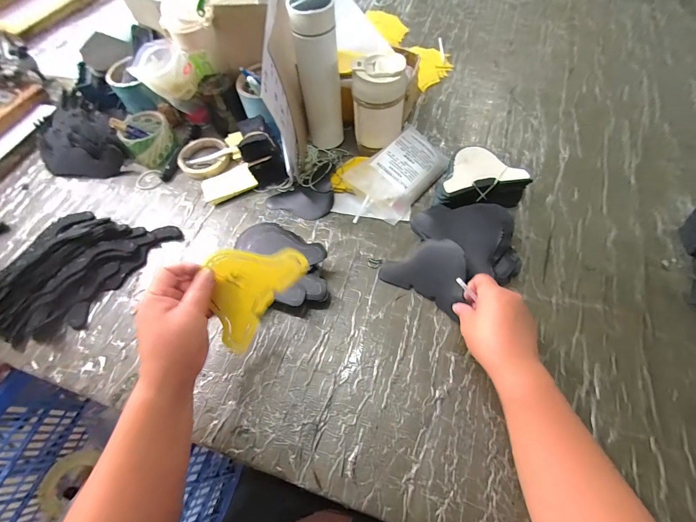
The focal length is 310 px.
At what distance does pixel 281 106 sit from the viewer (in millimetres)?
445

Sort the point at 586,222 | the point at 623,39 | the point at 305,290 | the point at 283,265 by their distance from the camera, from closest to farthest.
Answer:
the point at 283,265 < the point at 305,290 < the point at 586,222 < the point at 623,39

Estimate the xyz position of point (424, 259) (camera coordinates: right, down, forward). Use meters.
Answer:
(0.108, -0.002, 0.443)

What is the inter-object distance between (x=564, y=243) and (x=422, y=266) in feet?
0.72

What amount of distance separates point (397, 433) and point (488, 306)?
0.18m

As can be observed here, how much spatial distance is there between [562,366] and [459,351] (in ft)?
0.40

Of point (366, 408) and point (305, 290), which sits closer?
point (366, 408)

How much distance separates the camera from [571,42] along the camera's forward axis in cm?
68.5

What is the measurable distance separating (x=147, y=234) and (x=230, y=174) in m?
0.17

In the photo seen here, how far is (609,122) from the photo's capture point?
1.866 ft

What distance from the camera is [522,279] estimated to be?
44.5 cm

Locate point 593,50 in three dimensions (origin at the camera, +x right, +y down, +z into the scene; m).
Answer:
(0.522, -0.446, 0.665)

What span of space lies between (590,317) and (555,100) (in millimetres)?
454

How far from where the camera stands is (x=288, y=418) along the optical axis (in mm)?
375

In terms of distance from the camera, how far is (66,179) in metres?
0.61

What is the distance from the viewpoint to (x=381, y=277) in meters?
0.46

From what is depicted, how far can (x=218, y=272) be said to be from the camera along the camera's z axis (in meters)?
0.34

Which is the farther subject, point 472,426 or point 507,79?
point 507,79

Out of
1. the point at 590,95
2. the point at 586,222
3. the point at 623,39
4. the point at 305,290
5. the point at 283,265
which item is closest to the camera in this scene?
the point at 283,265

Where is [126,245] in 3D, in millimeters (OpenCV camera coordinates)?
(-355, -24, 503)

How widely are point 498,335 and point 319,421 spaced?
226 mm

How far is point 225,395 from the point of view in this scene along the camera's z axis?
39.4 centimetres

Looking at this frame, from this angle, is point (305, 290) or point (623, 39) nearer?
point (305, 290)
